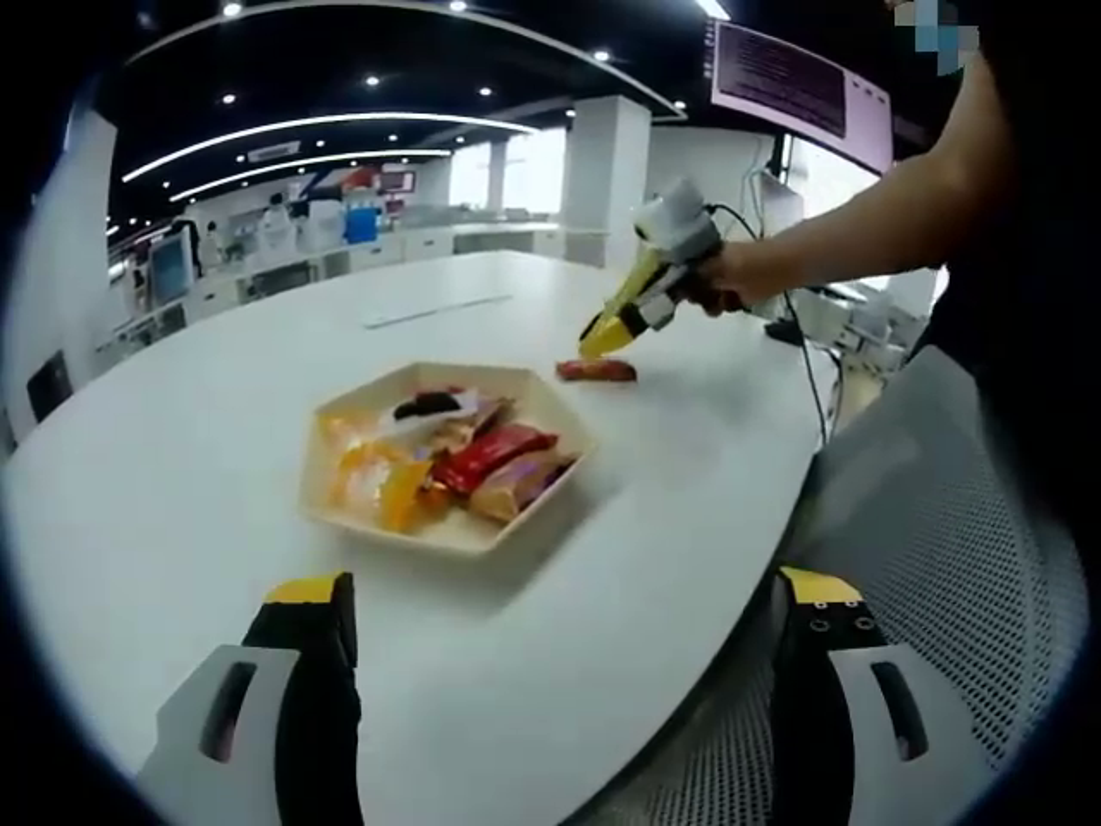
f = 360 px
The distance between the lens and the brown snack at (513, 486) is 206 mm.
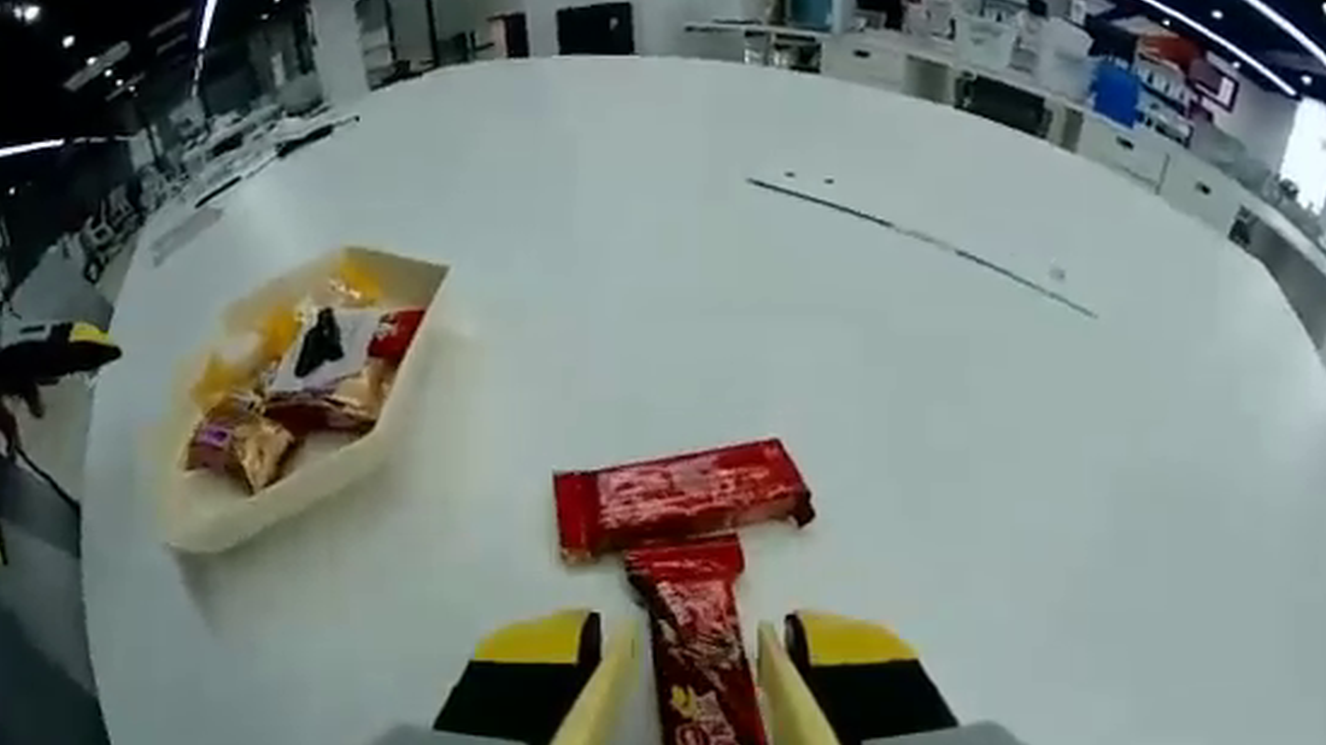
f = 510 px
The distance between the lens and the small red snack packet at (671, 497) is 167 mm.
